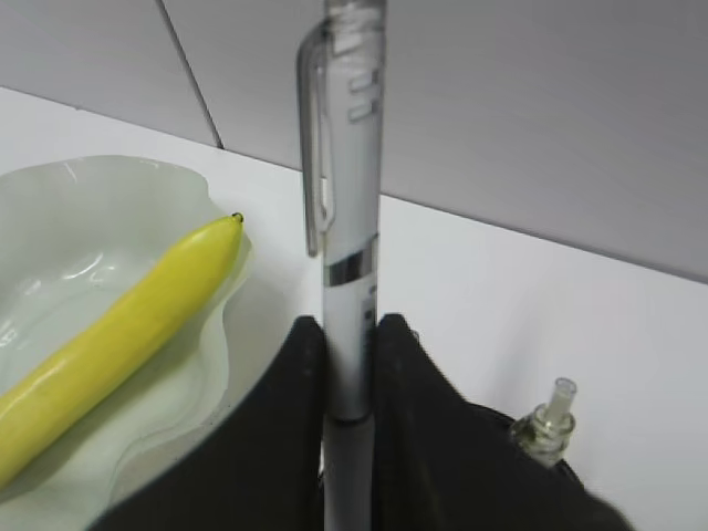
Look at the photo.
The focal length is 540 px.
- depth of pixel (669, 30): 7.9 inches
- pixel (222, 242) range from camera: 10.2 inches
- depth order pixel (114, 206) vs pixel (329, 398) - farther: pixel (114, 206)
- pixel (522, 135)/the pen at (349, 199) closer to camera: the pen at (349, 199)
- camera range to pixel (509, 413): 10.0 inches
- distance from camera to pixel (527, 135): 10.5 inches
